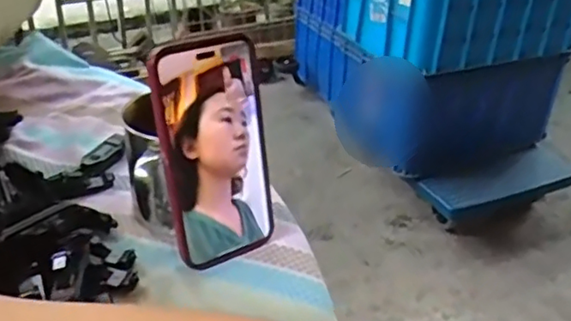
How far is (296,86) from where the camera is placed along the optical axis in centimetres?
271.5

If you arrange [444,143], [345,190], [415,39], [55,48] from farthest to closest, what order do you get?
[345,190], [444,143], [415,39], [55,48]

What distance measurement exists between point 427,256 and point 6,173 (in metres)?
1.389

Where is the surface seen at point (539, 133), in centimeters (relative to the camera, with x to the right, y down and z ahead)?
(83.0, -8.8, 196.3)

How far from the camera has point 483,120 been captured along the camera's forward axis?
180.7cm

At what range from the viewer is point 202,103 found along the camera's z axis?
0.405 m

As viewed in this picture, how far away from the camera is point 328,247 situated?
5.547 ft

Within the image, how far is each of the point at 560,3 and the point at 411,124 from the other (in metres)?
0.526

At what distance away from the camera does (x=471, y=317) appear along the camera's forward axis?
1.513 metres

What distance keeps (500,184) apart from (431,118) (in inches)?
14.02

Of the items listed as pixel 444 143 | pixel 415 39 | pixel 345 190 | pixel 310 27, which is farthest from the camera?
pixel 310 27

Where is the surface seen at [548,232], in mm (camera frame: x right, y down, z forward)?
(781, 213, 1788)

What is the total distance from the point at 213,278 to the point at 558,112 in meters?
2.439

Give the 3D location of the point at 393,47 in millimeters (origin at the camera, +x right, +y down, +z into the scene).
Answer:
(296, -308, 1644)

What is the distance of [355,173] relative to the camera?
2023 mm

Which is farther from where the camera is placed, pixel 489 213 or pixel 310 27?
pixel 310 27

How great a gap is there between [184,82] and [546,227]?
1.668m

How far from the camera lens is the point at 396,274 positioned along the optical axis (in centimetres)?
165.1

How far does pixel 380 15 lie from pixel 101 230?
134.5 cm

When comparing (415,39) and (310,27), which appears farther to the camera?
(310,27)

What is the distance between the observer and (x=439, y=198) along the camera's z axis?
1.747 metres

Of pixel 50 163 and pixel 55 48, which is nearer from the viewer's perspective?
pixel 50 163

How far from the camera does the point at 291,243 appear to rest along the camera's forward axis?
46.6cm
